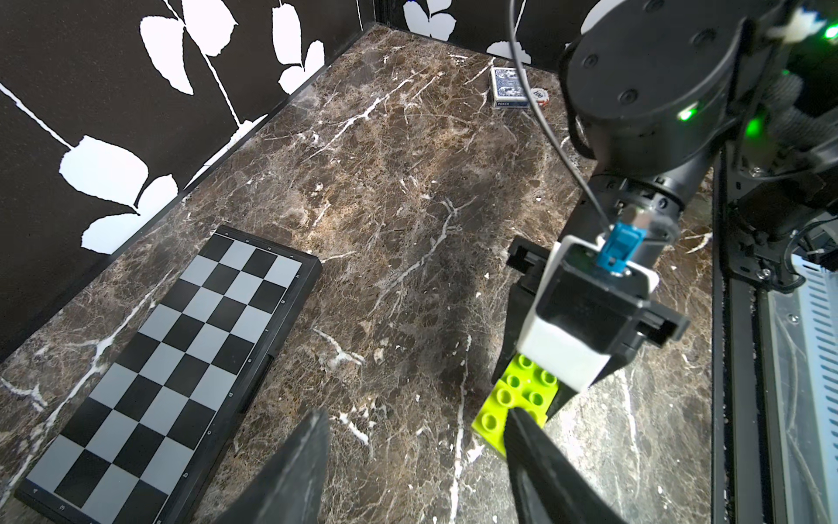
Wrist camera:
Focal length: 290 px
What is the Euclidean distance from the gripper fingertips to the chequered board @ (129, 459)? Use m.
approx 0.321 meters

State the distance between the gripper fingertips and the green toy block. Use m.
The green toy block is 0.131 meters away.

